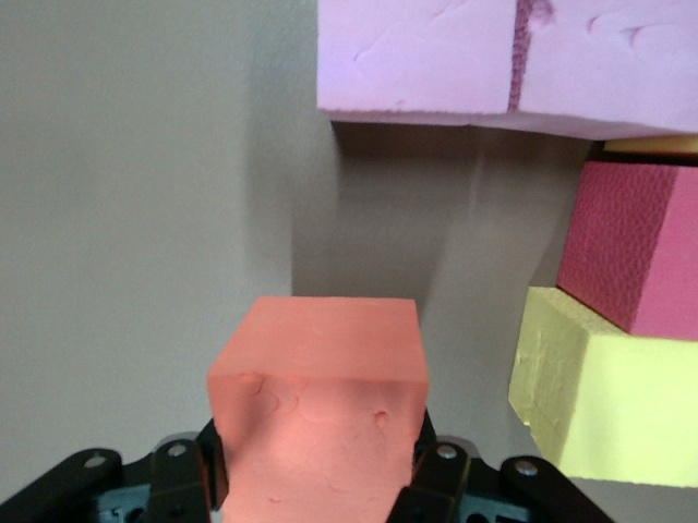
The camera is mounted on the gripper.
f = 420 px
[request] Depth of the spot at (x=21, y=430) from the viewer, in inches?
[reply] 9.2 inches.
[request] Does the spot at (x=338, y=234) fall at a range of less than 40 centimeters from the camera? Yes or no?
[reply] Yes.
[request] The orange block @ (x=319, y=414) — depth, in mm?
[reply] 121 millimeters.
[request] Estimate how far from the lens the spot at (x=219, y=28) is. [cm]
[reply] 17.9 centimeters.
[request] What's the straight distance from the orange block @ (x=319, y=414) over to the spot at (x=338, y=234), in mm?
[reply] 99 millimeters.
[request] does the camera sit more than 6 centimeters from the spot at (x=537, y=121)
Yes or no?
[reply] Yes.
